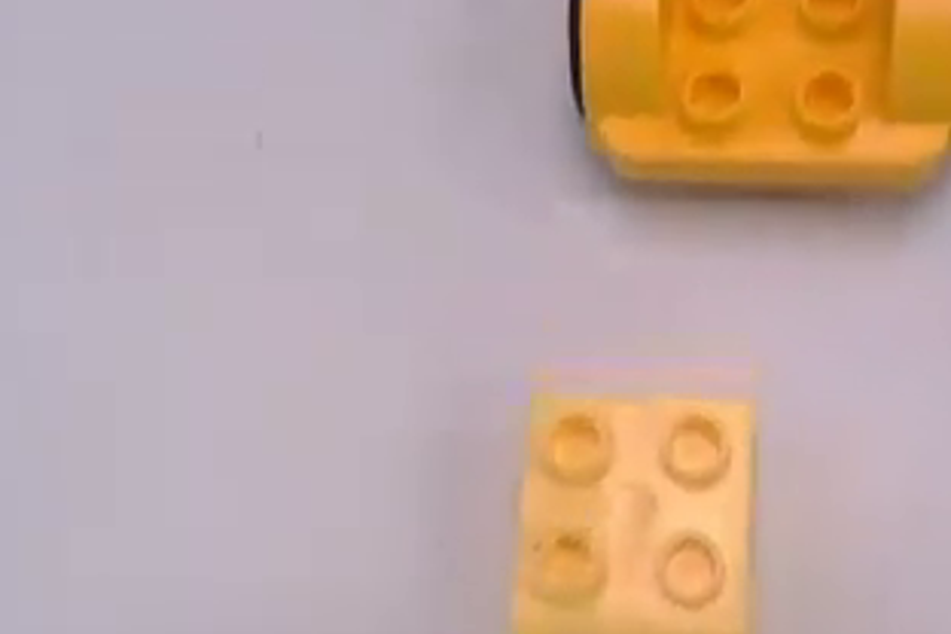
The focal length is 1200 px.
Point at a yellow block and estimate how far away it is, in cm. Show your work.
Position in the image: (632, 617)
Opposite edges: (517, 569), (752, 579)
Size in pixels = sqrt((752 - 517)**2 + (579 - 569)**2) = 235 px
Physical size ~ 3.1 cm
Depth = focal length * physical size / size in pixels = 1200 * 3.1 / 235 = 15.8 cm
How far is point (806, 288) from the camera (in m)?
0.186
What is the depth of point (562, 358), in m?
0.189
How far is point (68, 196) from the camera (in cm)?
21.0
